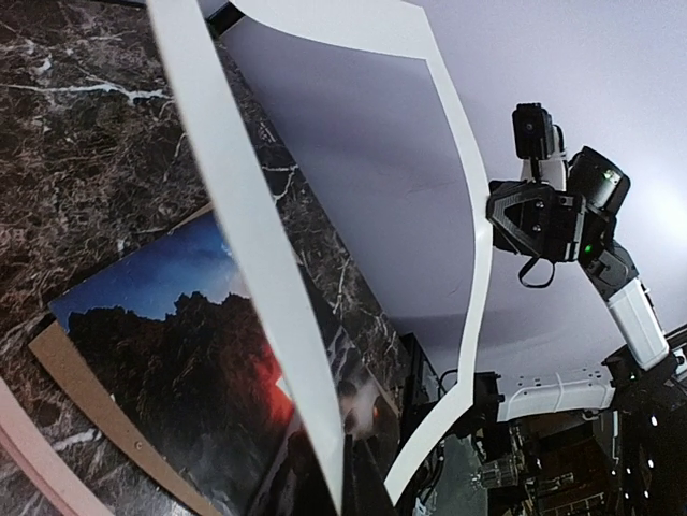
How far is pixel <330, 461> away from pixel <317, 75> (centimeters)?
63.1
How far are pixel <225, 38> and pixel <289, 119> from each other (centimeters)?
21.3
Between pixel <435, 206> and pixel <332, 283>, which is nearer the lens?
pixel <332, 283>
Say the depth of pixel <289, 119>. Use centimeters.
62.7
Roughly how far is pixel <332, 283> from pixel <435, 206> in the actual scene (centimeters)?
24.6
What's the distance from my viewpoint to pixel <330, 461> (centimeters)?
7.1
